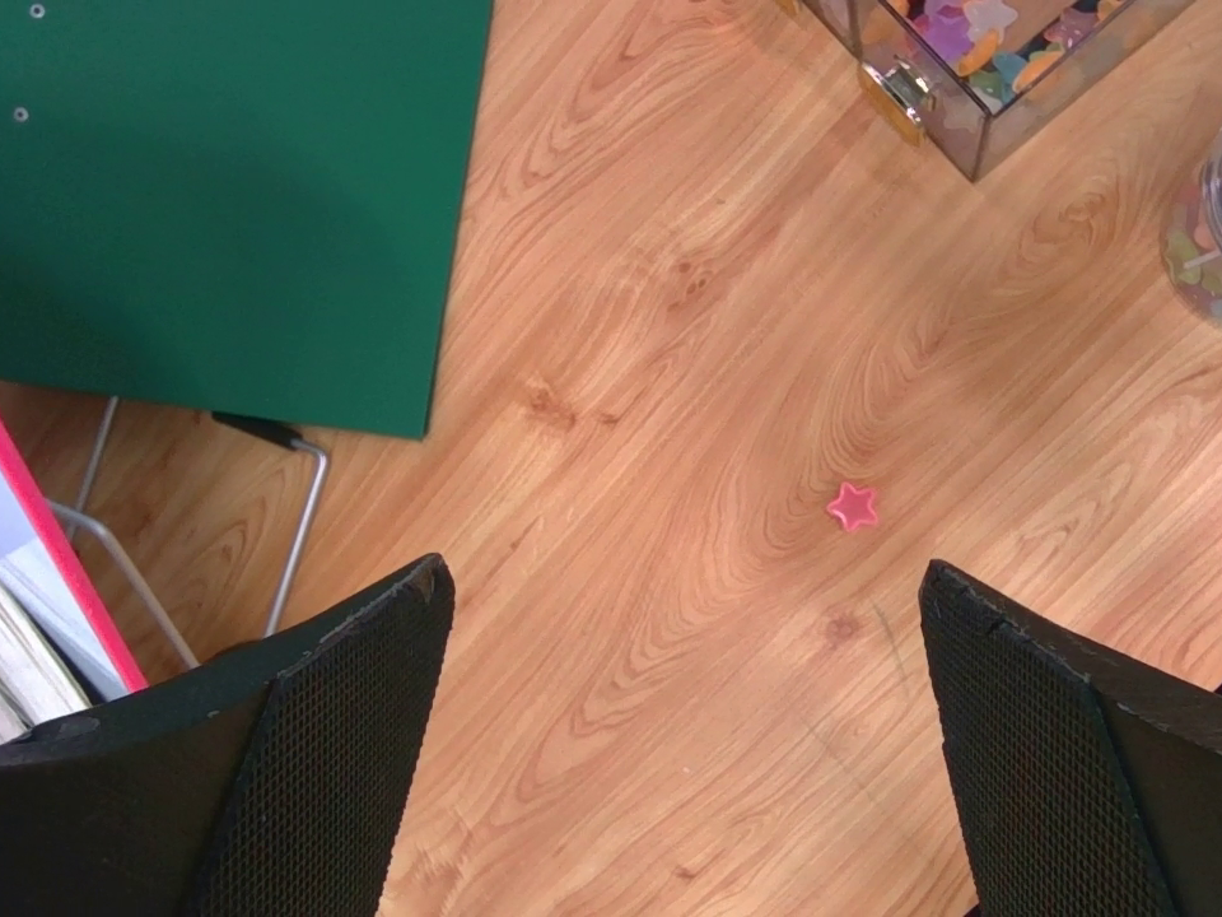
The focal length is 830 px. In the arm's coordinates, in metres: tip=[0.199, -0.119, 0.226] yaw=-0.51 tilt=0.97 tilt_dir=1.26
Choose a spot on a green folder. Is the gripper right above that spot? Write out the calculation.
Green folder: at (186, 157)
Going straight down, the gripper lands at: (826, 545)
Gap right in the picture: about -0.315 m
Gap up in the picture: about 0.190 m
Picture right, in the arm's axes = (cos(yaw), sin(yaw)) = (cos(-0.51), sin(-0.51)) = (0.873, -0.488)
Picture up, in the arm's axes = (-sin(yaw), cos(yaw)) = (0.488, 0.873)
Move = gap right * picture right + gap up * picture up = -0.315 * (0.873, -0.488) + 0.190 * (0.488, 0.873) = (-0.182, 0.320) m
Goal = tip + move = (0.199, -0.119) + (-0.182, 0.320) = (0.017, 0.201) m
Distance to move = sqrt((-0.182)^2 + 0.320^2) = 0.368 m
Lined up (within 0.02 m)? 0.368 >= 0.02, so no
